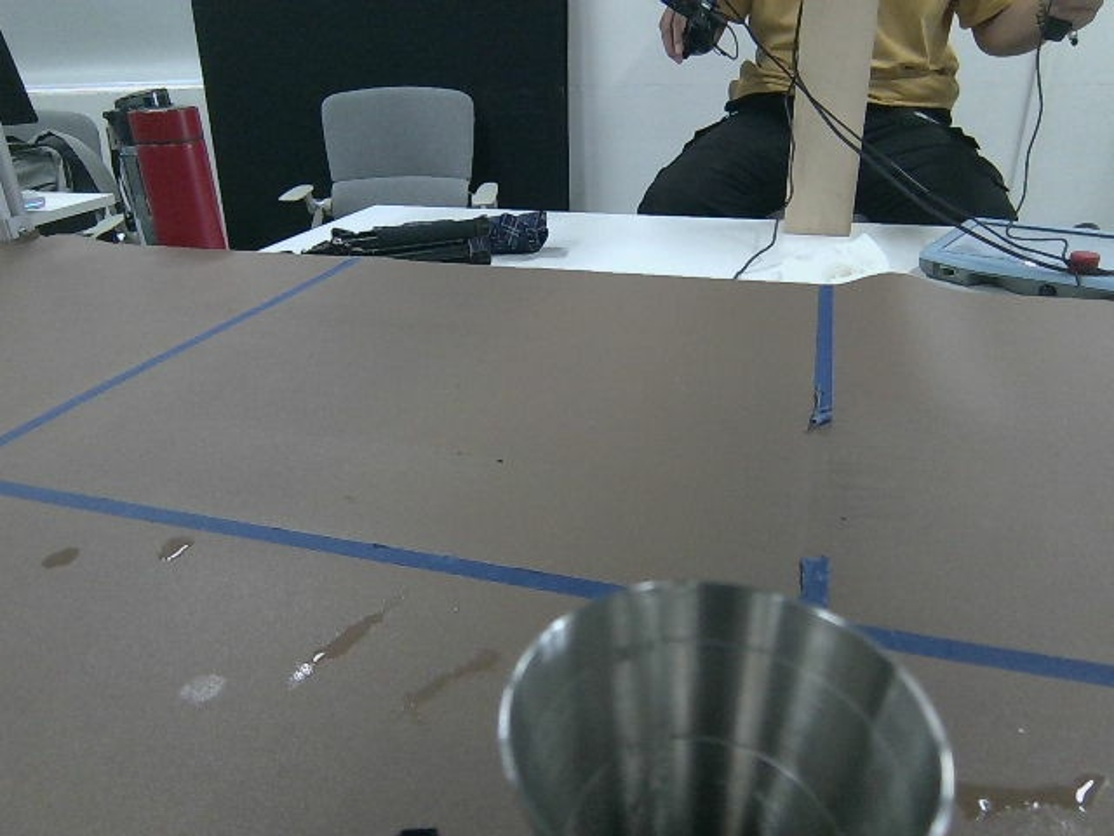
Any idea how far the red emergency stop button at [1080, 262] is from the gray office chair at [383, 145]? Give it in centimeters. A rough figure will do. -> Roughly 192 cm.
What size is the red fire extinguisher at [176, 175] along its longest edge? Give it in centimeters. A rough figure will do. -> Roughly 13 cm.
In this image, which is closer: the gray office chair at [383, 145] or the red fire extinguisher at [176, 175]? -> The red fire extinguisher.
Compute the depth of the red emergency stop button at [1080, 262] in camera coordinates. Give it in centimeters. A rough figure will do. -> Roughly 85 cm.
